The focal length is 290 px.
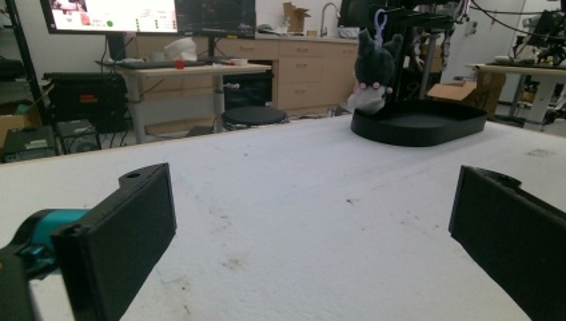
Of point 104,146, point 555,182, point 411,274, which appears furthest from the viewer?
point 104,146

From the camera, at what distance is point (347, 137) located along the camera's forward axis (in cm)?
46.1

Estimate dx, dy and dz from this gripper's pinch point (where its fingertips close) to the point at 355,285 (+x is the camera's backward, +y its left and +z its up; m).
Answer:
(-0.063, -0.035, -0.069)

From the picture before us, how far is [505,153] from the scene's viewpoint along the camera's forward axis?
0.42 meters

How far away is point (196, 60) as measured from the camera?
1768 mm

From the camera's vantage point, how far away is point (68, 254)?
52 millimetres

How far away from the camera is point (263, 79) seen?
9.347 ft

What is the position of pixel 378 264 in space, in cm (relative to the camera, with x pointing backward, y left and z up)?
(-19.5, -6.4, -7.0)

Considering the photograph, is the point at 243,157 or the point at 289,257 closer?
the point at 289,257

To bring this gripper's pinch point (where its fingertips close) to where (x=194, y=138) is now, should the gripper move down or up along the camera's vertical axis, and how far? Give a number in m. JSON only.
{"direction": "up", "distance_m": 0.040}

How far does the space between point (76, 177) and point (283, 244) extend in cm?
23.5

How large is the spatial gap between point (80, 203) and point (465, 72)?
4238 millimetres

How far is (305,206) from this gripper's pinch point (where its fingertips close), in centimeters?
15.1

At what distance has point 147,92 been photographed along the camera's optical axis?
191.2cm

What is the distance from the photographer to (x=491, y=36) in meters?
3.32

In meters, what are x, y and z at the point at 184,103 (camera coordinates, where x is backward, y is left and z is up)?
(-1.940, 0.658, 0.381)

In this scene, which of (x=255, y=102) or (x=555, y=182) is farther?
(x=255, y=102)

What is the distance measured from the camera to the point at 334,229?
230 mm

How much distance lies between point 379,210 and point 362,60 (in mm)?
291

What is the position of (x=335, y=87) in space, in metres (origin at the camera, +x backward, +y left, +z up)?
(-3.215, -0.583, 0.808)

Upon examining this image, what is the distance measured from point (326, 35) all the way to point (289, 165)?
3257 mm

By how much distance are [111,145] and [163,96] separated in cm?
74.0

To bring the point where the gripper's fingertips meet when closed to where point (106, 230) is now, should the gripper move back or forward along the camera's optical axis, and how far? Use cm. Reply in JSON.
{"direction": "back", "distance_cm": 5.6}

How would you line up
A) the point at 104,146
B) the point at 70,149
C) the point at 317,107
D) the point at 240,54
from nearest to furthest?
the point at 70,149
the point at 104,146
the point at 240,54
the point at 317,107

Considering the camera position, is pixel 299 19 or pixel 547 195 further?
pixel 299 19

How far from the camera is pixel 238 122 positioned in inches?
50.07

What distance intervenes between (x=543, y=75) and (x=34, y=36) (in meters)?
3.49
